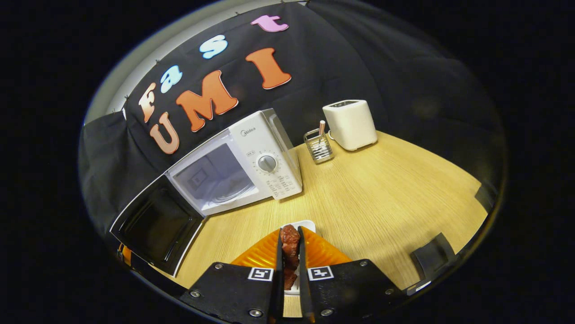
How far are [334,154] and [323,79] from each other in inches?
17.21

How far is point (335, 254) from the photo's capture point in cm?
7.9

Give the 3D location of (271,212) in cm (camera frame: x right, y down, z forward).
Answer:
(-4.4, 13.5, 34.4)

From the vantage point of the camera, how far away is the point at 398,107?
50.7cm

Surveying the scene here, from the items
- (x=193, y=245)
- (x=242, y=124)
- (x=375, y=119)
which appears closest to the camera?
(x=242, y=124)

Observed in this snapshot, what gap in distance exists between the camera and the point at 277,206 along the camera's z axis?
0.358 m

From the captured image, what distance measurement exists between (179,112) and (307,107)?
2.358 feet

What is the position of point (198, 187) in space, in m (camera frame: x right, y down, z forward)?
(-0.351, 0.095, 0.469)

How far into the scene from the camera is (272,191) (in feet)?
1.127

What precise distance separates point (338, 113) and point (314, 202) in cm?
27.5

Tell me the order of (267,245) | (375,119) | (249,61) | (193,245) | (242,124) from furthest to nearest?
1. (375,119)
2. (249,61)
3. (193,245)
4. (242,124)
5. (267,245)

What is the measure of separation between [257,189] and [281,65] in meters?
0.636

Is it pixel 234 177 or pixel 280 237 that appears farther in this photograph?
pixel 234 177

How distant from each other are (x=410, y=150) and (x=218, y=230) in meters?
0.609

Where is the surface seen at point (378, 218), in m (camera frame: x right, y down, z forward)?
(0.151, 0.100, 0.189)

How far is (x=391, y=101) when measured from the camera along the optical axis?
0.526 m

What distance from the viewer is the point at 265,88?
57.8 cm

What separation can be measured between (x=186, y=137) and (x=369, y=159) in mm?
893

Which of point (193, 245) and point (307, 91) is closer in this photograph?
point (193, 245)

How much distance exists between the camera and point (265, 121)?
0.265m

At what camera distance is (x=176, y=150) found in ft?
2.287

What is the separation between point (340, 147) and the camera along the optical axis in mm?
488
